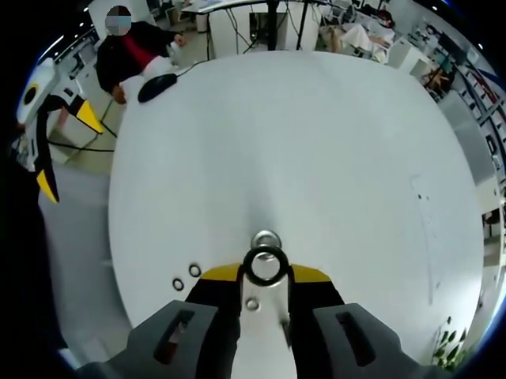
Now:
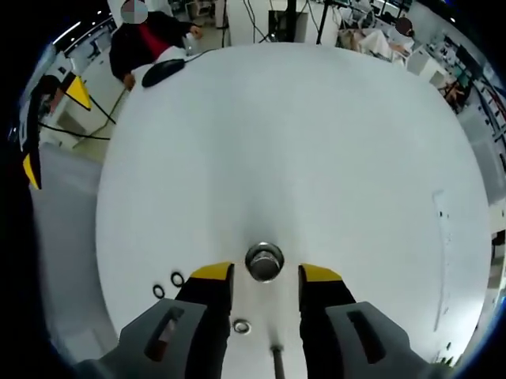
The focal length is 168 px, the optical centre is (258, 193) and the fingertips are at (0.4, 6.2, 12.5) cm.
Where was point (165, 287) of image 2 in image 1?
[184, 280]
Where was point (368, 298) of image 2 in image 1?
[357, 292]
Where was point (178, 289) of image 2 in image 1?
[194, 282]
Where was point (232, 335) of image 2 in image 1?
[244, 316]
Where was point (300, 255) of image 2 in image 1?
[295, 247]
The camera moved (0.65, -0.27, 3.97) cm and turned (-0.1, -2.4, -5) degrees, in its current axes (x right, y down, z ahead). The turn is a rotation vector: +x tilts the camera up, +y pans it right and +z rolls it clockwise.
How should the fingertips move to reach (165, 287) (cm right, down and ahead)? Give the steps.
Same point in image 1: (184, 280)
Lens distortion: too large to triangulate
Estimated depth ≈ 14.9 cm
Right of the camera ≈ -10.7 cm
Down from the camera ≈ 10.9 cm
Offset = (right, down, depth) − fingertips = (-10.7, 10.9, 14.9) − (0.4, 6.2, 12.5) = (-11.1, 4.7, 2.4) cm
Between the fingers? no
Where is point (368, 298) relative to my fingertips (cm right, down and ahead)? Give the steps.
Same point in image 1: (357, 292)
Lens distortion: too large to triangulate
Estimated depth ≈ 13.5 cm
Right of the camera ≈ 12.7 cm
Down from the camera ≈ 12.2 cm
Offset = (right, down, depth) − fingertips = (12.7, 12.2, 13.5) − (0.4, 6.2, 12.5) = (12.3, 6.0, 1.0) cm
Between the fingers? no
